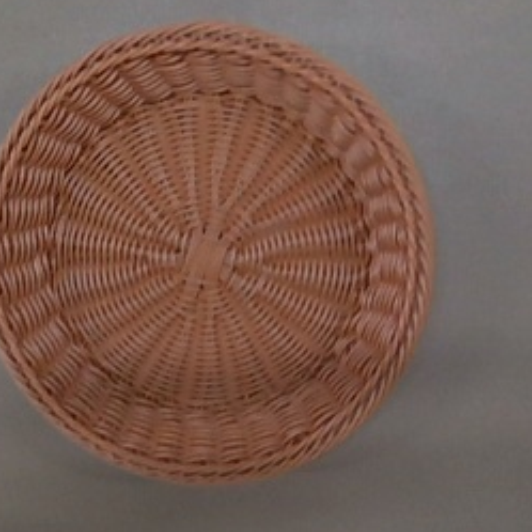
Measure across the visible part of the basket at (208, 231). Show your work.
Physical span ~ 29.0 cm
Edge pixels: (204, 24), (204, 481)
Apparent span = 481 - 24 = 457 px
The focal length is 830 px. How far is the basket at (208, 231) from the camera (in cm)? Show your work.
Distance = focal length * physical span / apparent span = 830 * 29.0 / 457 = 52.7 cm
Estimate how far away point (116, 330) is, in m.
0.584
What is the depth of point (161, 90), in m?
0.537
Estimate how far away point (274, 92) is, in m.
0.530
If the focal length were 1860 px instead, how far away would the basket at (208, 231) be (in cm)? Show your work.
Distance = focal length * physical span / apparent span = 1860 * 29.0 / 457 = 118.0 cm
